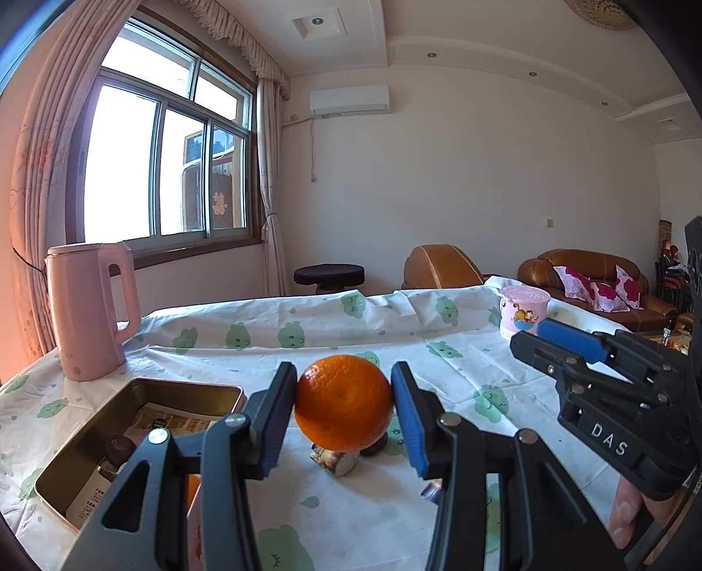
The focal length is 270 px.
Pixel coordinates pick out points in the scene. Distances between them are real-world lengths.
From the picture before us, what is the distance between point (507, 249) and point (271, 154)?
2.41m

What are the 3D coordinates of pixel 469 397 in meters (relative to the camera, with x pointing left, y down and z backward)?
(-0.144, 0.111, -0.270)

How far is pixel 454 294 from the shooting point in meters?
0.50

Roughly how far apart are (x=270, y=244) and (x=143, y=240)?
1277mm

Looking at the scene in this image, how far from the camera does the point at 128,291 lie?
0.33 meters

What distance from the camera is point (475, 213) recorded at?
2246mm

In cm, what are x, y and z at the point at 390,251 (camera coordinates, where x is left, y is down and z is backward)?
(-44.7, -46.0, -248.5)

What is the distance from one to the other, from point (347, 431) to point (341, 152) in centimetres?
266.6

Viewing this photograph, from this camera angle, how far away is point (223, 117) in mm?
1579

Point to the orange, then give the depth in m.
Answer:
[343,403], 0.100 m

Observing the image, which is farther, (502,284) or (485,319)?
(502,284)

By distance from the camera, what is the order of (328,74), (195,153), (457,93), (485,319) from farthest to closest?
1. (328,74)
2. (457,93)
3. (195,153)
4. (485,319)

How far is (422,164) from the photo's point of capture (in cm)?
221.5

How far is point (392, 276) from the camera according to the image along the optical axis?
8.345 feet

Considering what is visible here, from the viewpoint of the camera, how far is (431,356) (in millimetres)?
375

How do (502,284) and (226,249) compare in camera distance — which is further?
(226,249)

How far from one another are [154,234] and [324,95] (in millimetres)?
2056

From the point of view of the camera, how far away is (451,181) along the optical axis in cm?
221.1
